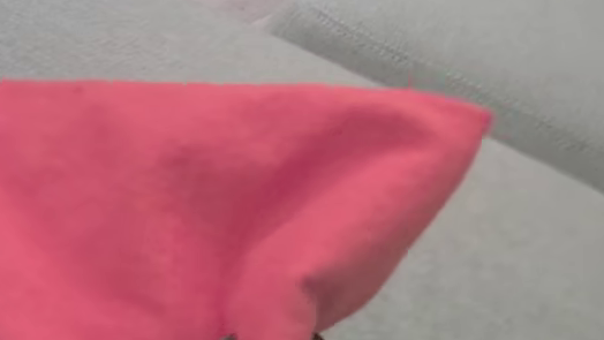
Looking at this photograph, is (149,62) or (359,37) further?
(359,37)

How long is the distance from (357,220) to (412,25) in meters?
0.458

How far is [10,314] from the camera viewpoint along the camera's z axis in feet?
0.337

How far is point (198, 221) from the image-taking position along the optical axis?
11.0 centimetres

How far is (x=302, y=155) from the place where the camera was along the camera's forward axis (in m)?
0.106

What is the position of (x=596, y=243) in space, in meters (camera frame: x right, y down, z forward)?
(0.138, 0.035, 0.274)

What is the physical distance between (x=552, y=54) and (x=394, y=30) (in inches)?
5.39

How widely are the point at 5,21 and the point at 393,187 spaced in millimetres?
241

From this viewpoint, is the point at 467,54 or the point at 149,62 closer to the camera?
the point at 149,62

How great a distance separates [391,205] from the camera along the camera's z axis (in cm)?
9.7

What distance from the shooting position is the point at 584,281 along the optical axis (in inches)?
9.48

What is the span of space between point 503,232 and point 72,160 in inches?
7.52

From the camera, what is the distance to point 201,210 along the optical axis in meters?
0.110

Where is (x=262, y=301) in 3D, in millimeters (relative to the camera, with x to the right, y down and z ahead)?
(-6, 21, 88)

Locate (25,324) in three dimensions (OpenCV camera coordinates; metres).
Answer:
(-0.053, 0.029, 0.102)

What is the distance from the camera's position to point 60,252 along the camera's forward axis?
0.113 metres

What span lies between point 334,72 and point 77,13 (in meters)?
0.141

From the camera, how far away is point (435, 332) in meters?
0.187

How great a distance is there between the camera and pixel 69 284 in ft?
0.359
